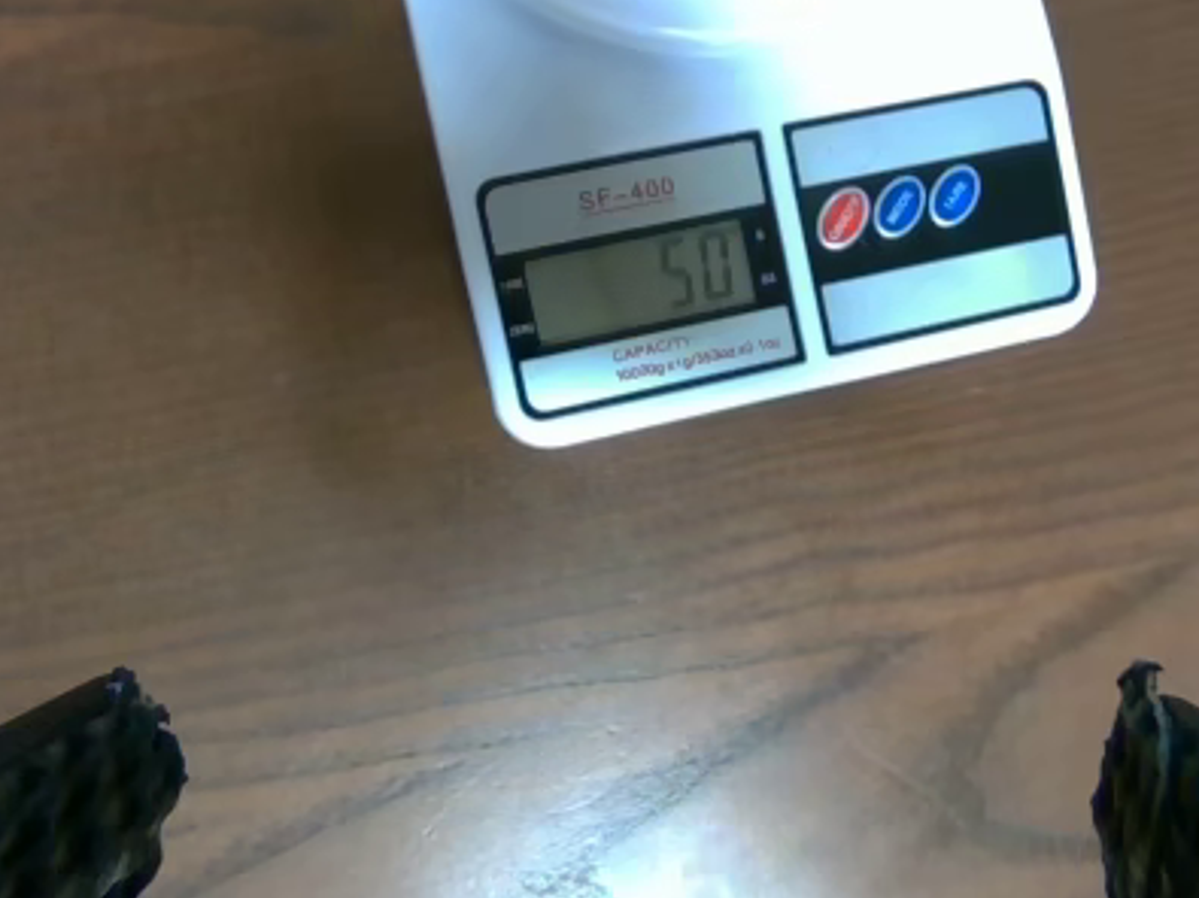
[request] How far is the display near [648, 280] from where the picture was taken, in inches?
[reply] 8.9 in or so.
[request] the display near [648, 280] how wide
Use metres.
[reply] Best guess: 0.019 m.
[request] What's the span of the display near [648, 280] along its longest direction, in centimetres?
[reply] It's about 5.0 cm long.
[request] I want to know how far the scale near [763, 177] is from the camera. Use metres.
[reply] Around 0.230 m.
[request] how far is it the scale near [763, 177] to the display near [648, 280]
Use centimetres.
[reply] My estimate is 3.6 cm.
